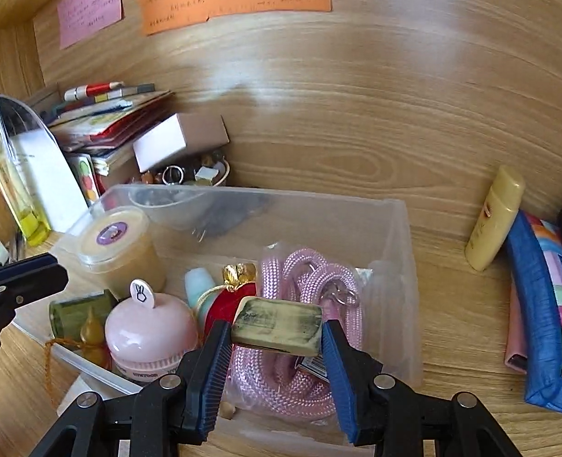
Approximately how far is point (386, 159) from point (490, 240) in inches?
4.92

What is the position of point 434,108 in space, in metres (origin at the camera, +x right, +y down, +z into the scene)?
(0.135, -0.109, 0.208)

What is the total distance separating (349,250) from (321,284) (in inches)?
1.86

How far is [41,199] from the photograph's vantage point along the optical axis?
28.7 centimetres

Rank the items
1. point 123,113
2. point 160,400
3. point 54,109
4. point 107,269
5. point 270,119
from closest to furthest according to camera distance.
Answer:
point 160,400 < point 107,269 < point 123,113 < point 270,119 < point 54,109

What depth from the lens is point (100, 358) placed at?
137 mm

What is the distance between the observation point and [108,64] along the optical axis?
276 millimetres

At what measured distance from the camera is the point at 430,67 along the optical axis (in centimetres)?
18.9

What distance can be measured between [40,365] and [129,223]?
0.518ft

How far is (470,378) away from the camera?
0.150 m

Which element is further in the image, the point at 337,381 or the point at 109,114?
the point at 109,114

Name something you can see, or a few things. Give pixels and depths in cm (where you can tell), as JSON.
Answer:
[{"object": "pink rope", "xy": [301, 381]}, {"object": "clear plastic bin", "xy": [407, 247]}, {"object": "yellow bottle", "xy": [494, 220], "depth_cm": 19.6}, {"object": "smudged yellowish eraser", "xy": [276, 327], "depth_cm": 11.6}, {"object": "blue pencil case", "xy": [553, 321]}]

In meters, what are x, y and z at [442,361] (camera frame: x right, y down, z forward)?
(0.119, 0.093, 0.165)

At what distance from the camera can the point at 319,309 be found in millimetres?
123

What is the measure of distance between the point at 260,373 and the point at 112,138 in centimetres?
24.0

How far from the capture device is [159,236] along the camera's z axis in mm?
268

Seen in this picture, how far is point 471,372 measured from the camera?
15.4cm

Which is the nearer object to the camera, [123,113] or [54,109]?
[123,113]
